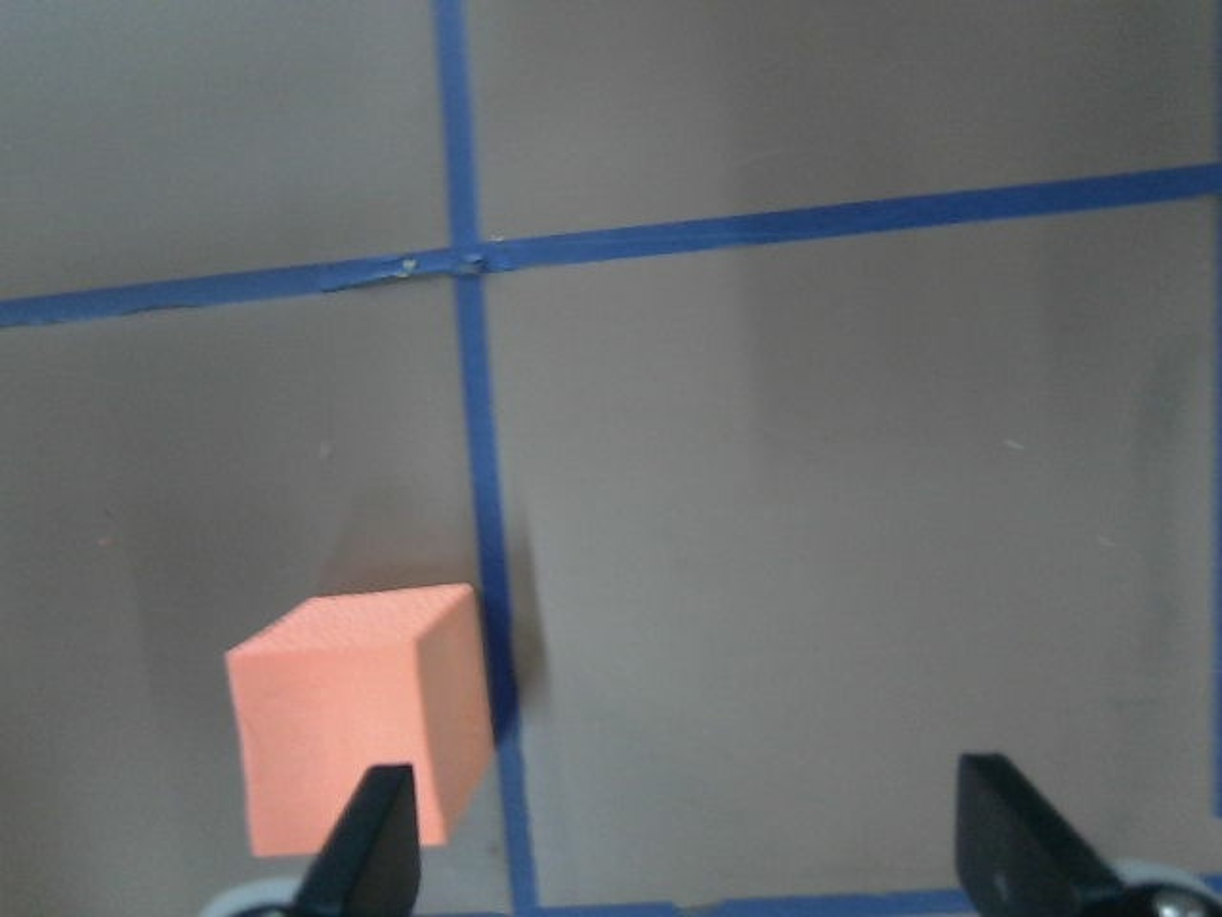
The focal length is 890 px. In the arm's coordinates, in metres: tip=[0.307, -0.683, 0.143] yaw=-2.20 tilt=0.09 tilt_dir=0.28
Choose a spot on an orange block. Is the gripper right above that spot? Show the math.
Orange block: pixel (358, 682)
Where the gripper would land: (684, 610)
Offset right in the picture ≈ -0.093 m
Offset up in the picture ≈ -0.008 m
Picture right, in the arm's axes = (cos(yaw), sin(yaw)) = (cos(-2.20), sin(-2.20)) = (-0.589, -0.808)
Picture up, in the arm's axes = (-sin(yaw), cos(yaw)) = (0.808, -0.589)
Move = offset right × picture right + offset up × picture up = -0.093 × (-0.589, -0.808) + (-0.008) × (0.808, -0.589) = (0.048, 0.080) m
Goal = tip + move = (0.307, -0.683) + (0.048, 0.080) = (0.355, -0.603) m
Distance to move = √(0.048² + 0.080²) = 0.093 m
Lined up (within 0.02 m)? 0.093 ≥ 0.02, so no
